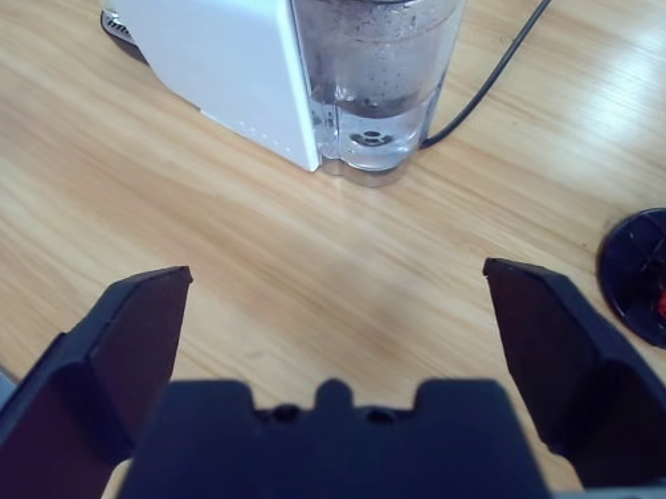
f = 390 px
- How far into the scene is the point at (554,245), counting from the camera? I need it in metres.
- 0.308m
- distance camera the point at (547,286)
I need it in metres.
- 0.091m
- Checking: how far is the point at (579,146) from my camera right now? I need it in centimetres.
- 33.6cm
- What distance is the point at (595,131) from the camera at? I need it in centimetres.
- 34.0cm
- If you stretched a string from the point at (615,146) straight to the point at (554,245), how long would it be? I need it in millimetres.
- 107mm
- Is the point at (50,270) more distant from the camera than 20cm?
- yep
